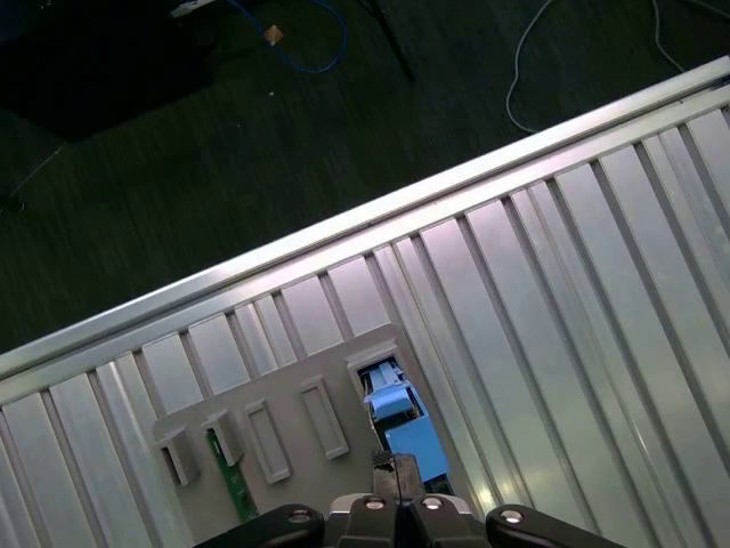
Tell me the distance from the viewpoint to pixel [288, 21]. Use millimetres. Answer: The depth is 1185 millimetres.
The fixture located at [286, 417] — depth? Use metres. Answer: Roughly 0.342 metres from the viewpoint.
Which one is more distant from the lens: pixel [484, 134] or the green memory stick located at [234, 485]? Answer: Pixel [484, 134] sits farther back.
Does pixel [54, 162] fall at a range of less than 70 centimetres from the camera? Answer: no
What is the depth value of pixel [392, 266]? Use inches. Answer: About 14.1 inches.
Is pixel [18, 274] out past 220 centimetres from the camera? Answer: no
